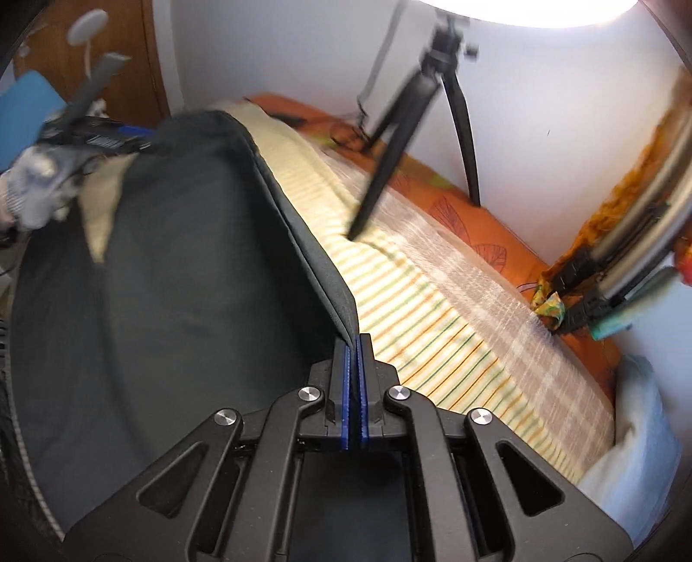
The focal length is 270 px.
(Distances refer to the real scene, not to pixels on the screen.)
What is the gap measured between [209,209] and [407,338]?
22.1 centimetres

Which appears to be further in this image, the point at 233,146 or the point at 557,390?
the point at 233,146

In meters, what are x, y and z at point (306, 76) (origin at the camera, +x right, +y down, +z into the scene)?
(-0.069, -0.346, 0.369)

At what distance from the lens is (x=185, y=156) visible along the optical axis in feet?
0.938

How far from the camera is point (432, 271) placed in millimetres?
225

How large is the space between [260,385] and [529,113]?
0.324 metres

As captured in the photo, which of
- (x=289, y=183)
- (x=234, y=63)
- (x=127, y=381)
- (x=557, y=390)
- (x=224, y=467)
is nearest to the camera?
(x=224, y=467)

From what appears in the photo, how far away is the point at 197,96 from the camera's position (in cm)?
86.4

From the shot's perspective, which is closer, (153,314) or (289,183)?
(153,314)

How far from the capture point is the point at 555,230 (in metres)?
0.224

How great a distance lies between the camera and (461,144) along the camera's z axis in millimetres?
235

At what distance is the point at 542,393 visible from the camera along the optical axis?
6.56 inches

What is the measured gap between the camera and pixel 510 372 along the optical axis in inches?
6.96

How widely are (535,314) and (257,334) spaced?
24.3cm

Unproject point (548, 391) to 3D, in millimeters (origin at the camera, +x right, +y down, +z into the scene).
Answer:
(177, 102, 168)

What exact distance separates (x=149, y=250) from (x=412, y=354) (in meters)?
0.255

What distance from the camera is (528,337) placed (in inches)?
7.65

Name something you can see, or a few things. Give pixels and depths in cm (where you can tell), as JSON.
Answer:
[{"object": "pants", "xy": [173, 268], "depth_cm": 20.0}, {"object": "pale blue pillow", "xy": [635, 432]}, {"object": "black tripod", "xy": [415, 103], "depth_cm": 18.1}, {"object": "orange bedcover", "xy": [471, 212], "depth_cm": 28.4}]
